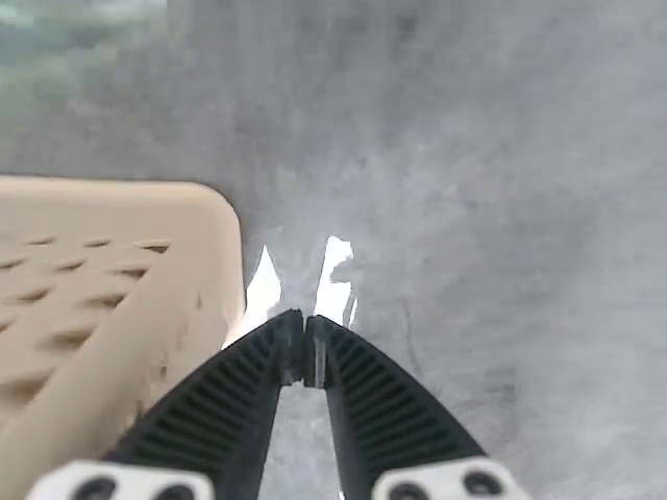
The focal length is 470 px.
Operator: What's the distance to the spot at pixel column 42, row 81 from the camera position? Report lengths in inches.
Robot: 6.7
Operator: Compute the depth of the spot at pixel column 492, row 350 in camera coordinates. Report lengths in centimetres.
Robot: 21.6
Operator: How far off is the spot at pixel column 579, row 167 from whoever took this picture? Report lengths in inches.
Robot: 7.1
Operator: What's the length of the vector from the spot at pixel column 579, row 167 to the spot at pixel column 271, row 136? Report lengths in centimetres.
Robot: 11.9
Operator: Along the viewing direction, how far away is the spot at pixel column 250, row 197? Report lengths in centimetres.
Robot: 18.8
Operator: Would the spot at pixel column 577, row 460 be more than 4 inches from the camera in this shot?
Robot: Yep.
